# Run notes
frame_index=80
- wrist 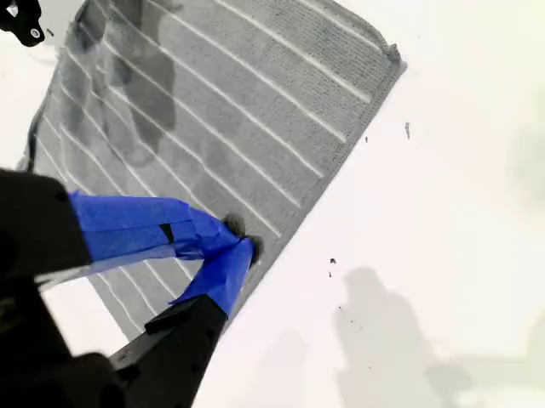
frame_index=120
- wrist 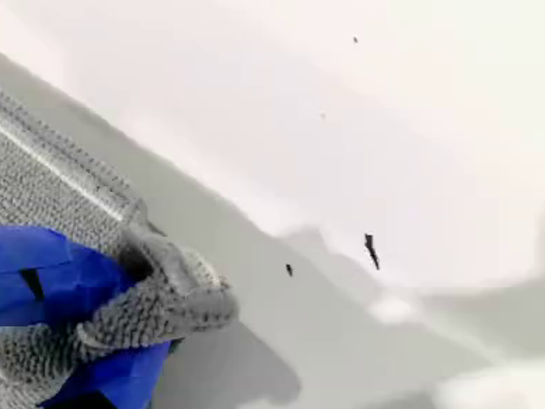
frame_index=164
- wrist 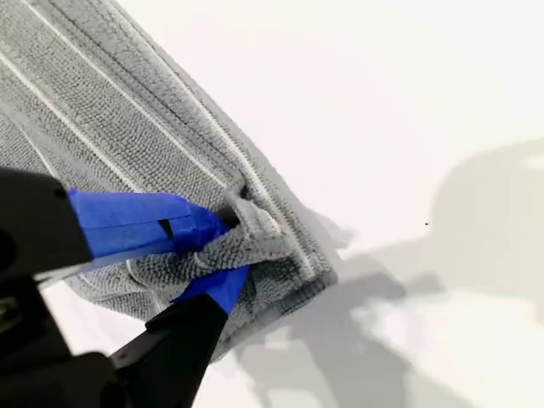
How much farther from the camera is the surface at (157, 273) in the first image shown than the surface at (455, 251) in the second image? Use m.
0.155 metres.

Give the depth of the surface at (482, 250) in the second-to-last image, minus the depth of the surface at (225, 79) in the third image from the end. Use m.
-0.118 metres.

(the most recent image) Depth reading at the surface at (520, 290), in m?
0.131 metres.

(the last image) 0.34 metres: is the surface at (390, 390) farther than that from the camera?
No.

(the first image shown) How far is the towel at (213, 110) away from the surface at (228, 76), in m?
0.025 metres.

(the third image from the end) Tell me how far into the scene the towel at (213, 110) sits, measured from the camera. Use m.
0.274 metres.

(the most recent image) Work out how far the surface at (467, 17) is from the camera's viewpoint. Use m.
0.111 metres.

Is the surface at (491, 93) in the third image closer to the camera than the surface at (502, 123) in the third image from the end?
Yes.

